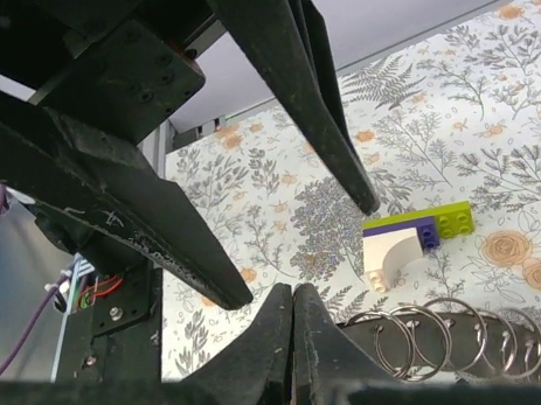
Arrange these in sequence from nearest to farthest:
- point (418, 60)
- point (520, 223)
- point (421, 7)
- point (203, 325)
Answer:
point (520, 223) < point (203, 325) < point (418, 60) < point (421, 7)

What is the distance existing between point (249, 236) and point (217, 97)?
1.119 feet

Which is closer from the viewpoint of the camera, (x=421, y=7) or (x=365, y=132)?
(x=365, y=132)

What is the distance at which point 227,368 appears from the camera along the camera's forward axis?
3.25 inches

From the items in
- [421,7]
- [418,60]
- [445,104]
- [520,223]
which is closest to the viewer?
[520,223]

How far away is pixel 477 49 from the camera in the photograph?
2.083 ft

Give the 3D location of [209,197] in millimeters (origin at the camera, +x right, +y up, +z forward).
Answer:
(-76, 5, 644)

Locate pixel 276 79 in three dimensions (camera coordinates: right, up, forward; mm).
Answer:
(2, 33, 139)

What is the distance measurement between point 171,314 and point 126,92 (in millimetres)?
389

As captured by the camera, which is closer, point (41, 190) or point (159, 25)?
point (41, 190)

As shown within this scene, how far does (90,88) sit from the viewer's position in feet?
0.543

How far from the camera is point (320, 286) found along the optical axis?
1.555 ft

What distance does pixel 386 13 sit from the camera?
780mm

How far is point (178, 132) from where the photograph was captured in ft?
2.801

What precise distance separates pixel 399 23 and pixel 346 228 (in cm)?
43.2

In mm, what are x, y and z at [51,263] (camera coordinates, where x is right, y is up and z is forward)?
(-290, -82, 682)

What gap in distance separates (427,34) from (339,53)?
14.4 centimetres

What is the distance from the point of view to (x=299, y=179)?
597mm

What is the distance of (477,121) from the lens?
1.780 feet

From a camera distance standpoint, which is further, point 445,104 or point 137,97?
point 445,104

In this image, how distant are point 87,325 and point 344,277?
0.969ft

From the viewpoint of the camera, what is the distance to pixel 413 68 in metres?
0.662

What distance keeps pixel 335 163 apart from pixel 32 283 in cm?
62.3
